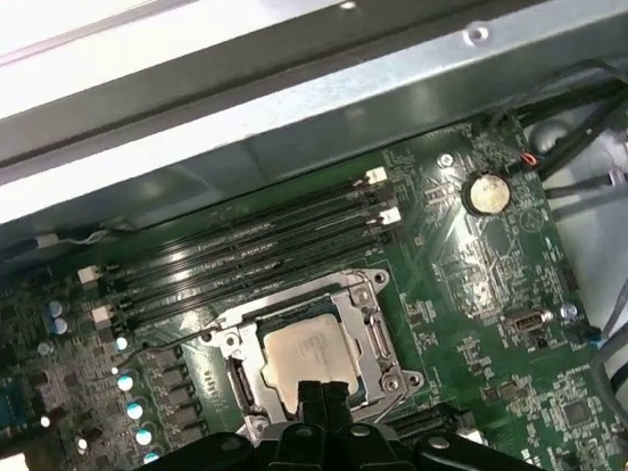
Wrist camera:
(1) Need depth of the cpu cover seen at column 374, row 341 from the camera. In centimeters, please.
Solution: Roughly 22.9 centimeters
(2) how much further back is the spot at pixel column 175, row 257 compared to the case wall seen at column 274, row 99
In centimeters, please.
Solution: Roughly 14.5 centimeters
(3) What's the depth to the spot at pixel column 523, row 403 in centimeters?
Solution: Roughly 23.9 centimeters
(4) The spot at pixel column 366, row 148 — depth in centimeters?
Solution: Roughly 22.6 centimeters
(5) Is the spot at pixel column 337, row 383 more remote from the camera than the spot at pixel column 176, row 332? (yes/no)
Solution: No
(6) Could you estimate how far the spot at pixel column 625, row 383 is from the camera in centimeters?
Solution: Roughly 25.4 centimeters
